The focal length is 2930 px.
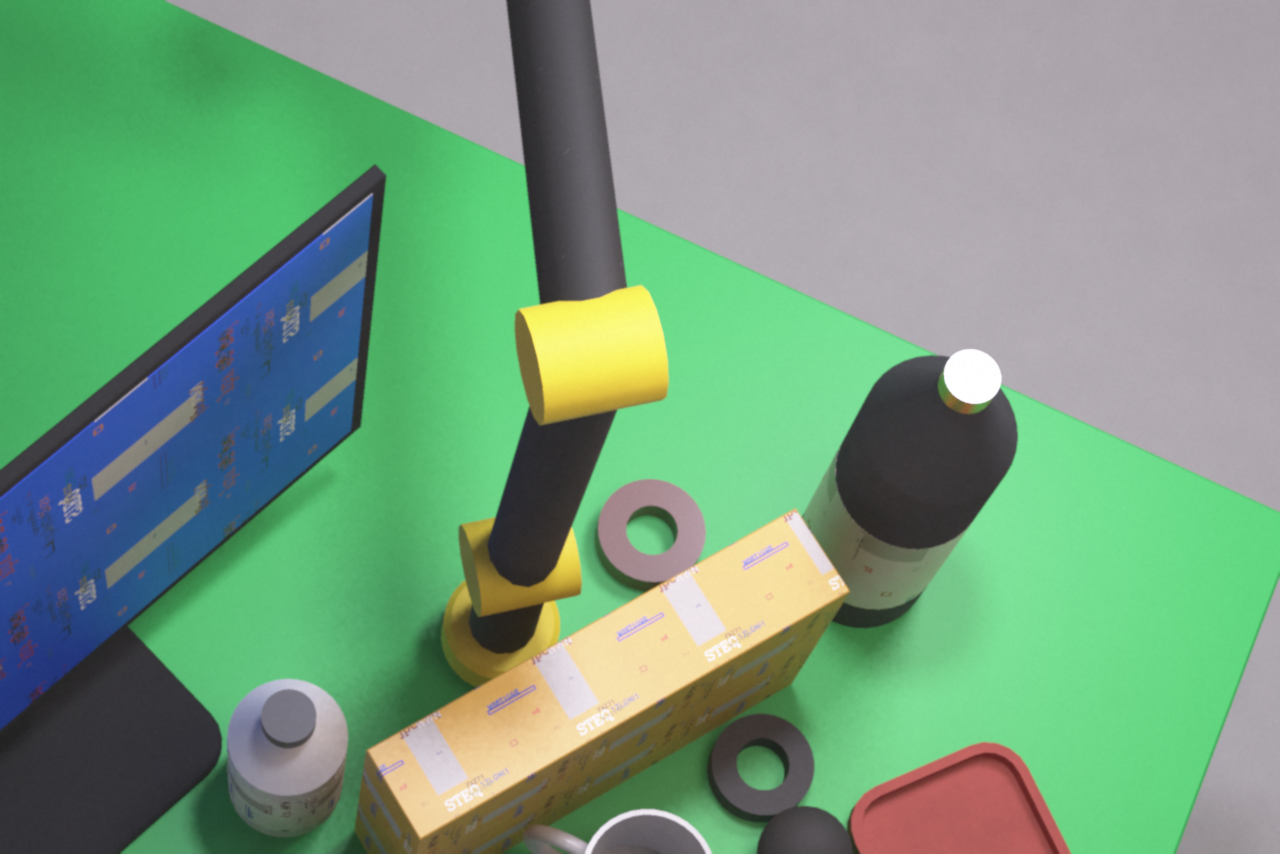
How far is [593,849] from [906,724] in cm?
22.6

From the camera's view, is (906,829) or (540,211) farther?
(906,829)

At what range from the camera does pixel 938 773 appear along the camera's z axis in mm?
1785

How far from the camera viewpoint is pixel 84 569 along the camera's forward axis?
152.6cm

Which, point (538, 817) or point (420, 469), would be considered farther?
point (420, 469)

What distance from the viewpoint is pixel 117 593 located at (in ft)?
5.273

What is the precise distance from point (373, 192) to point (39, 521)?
0.226m

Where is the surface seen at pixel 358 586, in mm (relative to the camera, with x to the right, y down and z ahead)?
(-171, 97, 1784)

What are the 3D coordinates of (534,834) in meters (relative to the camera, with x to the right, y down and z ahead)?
(-0.060, 0.233, 1.679)

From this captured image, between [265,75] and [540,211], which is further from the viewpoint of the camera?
[265,75]

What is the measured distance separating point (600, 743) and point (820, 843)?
0.181m

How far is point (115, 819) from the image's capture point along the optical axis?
5.595 feet

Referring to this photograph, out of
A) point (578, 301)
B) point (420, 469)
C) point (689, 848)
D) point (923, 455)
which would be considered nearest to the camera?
point (578, 301)

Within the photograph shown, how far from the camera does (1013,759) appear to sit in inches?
70.14

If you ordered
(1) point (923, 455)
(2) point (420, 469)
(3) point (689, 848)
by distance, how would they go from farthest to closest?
1. (2) point (420, 469)
2. (3) point (689, 848)
3. (1) point (923, 455)

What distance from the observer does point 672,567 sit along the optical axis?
1.793m

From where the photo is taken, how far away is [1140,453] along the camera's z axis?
1.881 m

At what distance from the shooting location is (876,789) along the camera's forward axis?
1764 millimetres

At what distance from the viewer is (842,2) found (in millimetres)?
2765

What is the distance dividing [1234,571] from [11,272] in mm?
792

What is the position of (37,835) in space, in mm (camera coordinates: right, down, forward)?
(-348, 236, 1696)

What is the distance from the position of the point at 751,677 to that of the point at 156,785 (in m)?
0.354

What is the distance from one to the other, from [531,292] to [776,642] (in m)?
0.344
